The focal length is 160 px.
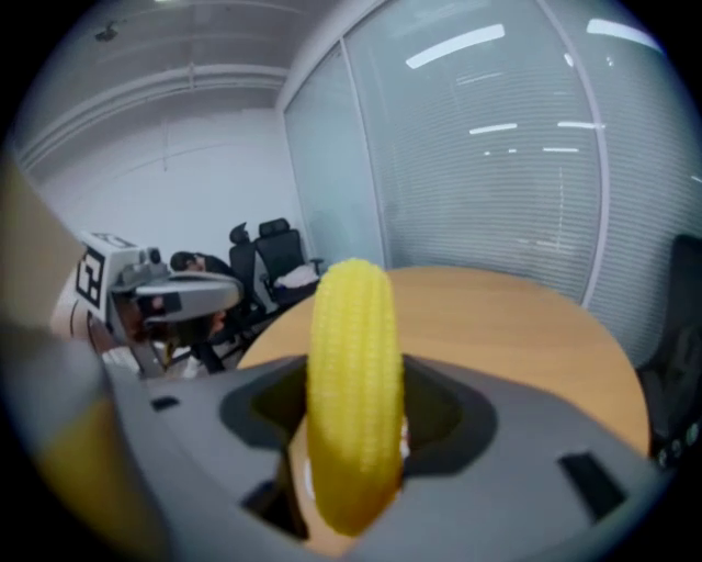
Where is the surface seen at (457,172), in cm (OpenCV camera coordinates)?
(44.4, -44.8, 56.7)

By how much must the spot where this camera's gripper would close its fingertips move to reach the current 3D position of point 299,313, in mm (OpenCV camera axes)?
(-179, 69, 444)

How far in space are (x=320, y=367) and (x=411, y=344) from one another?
0.331 m

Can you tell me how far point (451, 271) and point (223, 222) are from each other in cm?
200.1

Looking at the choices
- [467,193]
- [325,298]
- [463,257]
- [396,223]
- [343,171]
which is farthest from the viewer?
[343,171]

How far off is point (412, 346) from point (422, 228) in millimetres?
658

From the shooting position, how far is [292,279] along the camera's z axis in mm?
1650

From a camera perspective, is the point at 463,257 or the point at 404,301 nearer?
the point at 404,301

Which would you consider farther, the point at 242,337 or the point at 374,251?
the point at 242,337

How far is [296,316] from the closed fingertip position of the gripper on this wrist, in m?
0.471

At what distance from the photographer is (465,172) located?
0.542 metres

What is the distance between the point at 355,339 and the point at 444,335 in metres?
0.363

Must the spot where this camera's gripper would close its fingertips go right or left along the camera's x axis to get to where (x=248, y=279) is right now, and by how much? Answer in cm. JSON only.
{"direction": "left", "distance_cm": 85.0}

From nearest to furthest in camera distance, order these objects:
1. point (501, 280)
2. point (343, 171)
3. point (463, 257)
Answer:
point (501, 280)
point (463, 257)
point (343, 171)

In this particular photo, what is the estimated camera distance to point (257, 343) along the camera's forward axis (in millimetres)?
421

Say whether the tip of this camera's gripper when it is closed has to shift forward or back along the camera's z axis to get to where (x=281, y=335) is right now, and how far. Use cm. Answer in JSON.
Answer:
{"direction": "forward", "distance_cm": 33.8}

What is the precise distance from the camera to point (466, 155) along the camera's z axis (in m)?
0.505

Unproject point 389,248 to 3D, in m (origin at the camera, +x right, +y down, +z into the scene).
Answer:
(0.229, -0.186, 1.024)

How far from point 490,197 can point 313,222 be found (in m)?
1.516

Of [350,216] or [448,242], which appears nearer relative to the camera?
[448,242]

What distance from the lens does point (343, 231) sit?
1.314 m

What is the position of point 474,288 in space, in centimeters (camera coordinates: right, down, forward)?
(42.6, 3.6, 50.9)

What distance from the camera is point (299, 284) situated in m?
1.629

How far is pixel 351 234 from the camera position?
4.125ft

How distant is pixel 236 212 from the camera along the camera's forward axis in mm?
1466

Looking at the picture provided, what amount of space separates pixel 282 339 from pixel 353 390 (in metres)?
0.426

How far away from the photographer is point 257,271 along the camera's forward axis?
68.48 inches
